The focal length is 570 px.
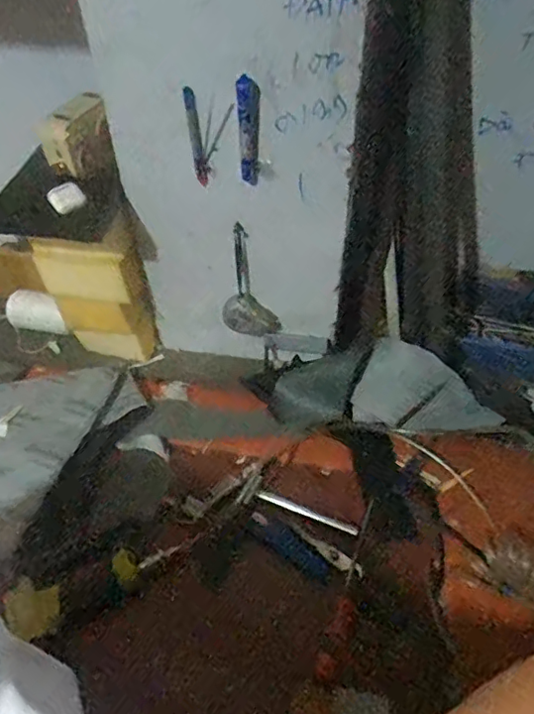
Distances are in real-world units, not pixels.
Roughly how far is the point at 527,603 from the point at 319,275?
530 millimetres

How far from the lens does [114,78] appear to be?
703 millimetres

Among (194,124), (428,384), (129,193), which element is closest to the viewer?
(194,124)

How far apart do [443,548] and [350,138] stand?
22.31 inches

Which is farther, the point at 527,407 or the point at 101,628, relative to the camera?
the point at 527,407

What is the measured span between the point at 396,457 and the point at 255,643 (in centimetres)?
34.7

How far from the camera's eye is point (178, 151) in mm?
754

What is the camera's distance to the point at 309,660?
2.378 feet

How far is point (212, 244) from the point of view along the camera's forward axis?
2.828 ft

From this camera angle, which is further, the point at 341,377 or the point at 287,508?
the point at 341,377

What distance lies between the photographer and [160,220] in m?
0.86

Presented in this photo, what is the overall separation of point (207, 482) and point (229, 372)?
21.0 cm

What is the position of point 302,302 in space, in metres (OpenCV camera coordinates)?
(0.057, -0.087, 0.926)

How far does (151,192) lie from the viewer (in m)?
0.82

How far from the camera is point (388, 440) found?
3.021ft

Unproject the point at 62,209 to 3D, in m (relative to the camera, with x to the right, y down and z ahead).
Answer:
(-0.272, -0.196, 0.767)

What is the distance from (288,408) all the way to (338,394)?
0.09 metres

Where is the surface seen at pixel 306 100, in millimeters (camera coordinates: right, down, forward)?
(47, -301, 677)

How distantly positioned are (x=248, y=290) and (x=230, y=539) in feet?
1.24

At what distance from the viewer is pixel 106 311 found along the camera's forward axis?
945 millimetres

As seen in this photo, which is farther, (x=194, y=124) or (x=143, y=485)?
(x=143, y=485)

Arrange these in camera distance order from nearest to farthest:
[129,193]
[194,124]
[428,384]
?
[194,124], [129,193], [428,384]

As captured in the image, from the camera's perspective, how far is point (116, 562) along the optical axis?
0.79 m
